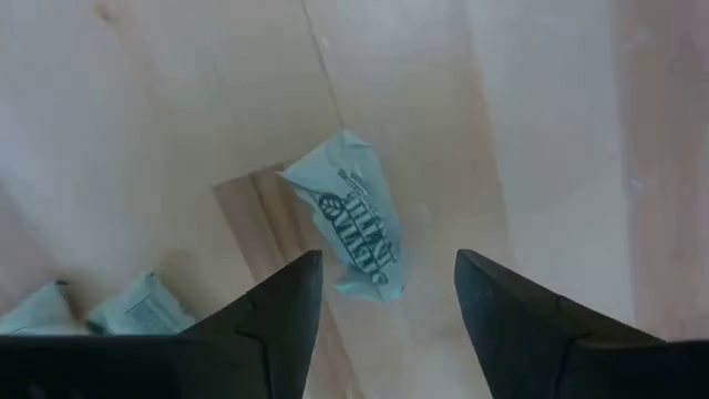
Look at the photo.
the crumpled sachet near (355, 222) left or right of hand: left
Vertical end effector aim correction toward the crumpled sachet near (355, 222) (wrist cam): up
